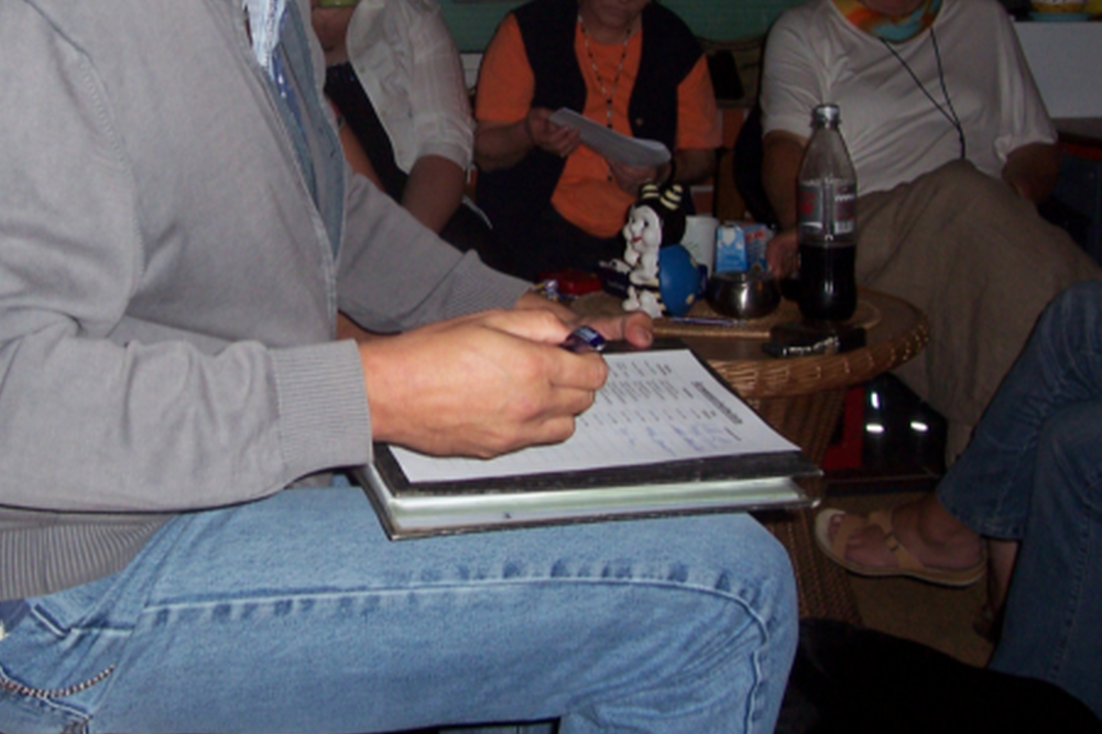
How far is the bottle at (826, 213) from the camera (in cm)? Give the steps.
Opposite edges: (826, 103), (825, 322)
Actual size ≈ 24.4 cm
Apparent size = √((826 − 825)² + (322 − 103)²) = 219 px
Focal length ≈ 1540 px
Depth = focal length × actual size / apparent size = 1540 × 24.4 / 219 = 171.6 cm
